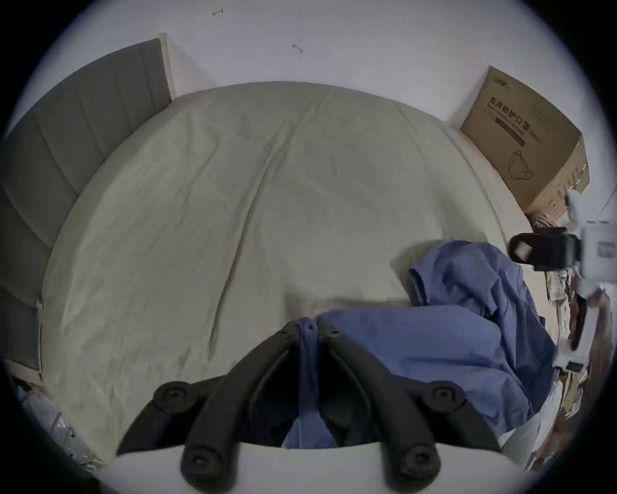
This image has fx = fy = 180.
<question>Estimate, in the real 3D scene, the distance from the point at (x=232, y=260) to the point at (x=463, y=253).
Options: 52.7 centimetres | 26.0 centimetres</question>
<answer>26.0 centimetres</answer>
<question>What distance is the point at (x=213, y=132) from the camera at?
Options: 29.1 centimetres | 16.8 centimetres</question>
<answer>29.1 centimetres</answer>
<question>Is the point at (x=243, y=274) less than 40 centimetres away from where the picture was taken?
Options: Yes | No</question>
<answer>Yes</answer>
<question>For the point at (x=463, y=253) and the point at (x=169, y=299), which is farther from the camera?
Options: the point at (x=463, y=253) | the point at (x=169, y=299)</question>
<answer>the point at (x=463, y=253)</answer>
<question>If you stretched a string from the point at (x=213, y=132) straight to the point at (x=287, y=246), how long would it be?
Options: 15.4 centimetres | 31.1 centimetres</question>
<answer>31.1 centimetres</answer>
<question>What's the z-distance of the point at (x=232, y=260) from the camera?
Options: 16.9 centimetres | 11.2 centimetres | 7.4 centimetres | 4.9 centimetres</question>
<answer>16.9 centimetres</answer>
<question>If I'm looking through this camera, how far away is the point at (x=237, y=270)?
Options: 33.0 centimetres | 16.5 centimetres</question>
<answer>16.5 centimetres</answer>
